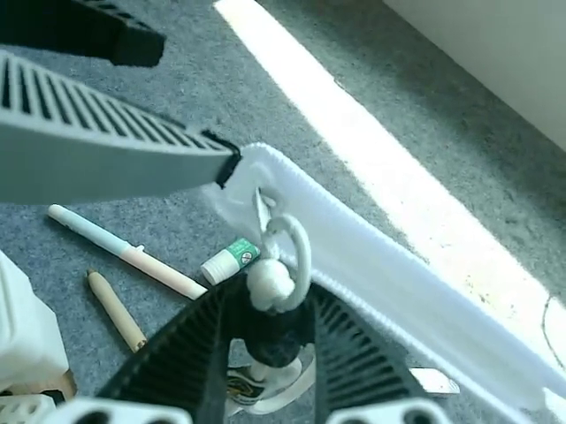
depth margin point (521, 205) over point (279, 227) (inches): 11.0
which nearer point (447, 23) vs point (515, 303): point (515, 303)
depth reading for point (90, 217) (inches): 12.1
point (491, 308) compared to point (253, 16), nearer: point (491, 308)
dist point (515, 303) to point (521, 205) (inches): 4.4
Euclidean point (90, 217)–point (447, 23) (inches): 18.4
